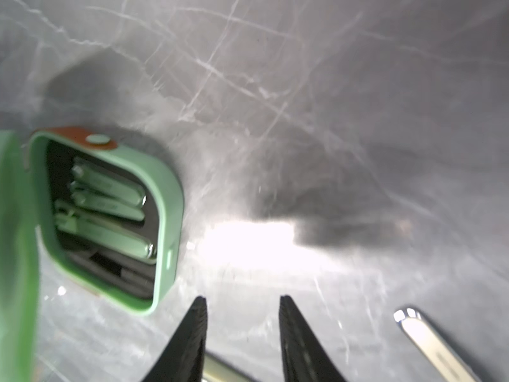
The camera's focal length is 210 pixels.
Input: What lateral offset do the fingertips have to make up to be aligned with the mint-handled clipper near (77, 222), in inches?
Output: 4.3 inches left
Input: Given the gripper's current pointing direction, how far ahead of the fingertips is the mint-handled clipper near (77, 222), in inches?
Output: 2.4 inches
